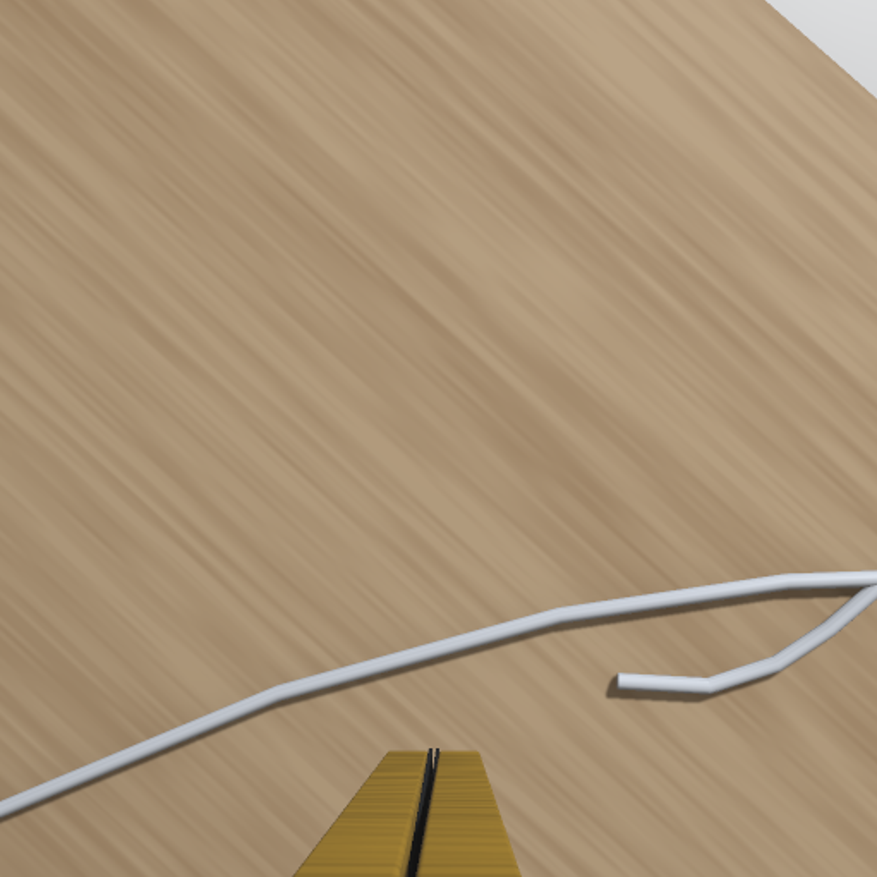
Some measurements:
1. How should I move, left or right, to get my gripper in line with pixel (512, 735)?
right
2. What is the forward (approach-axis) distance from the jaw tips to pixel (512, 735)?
approx. 4.5 cm
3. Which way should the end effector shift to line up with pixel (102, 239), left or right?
left
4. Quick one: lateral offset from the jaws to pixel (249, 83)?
left by 4.4 cm
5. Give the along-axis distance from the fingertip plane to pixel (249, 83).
approx. 4.6 cm
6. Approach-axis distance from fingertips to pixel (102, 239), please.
approx. 4.7 cm
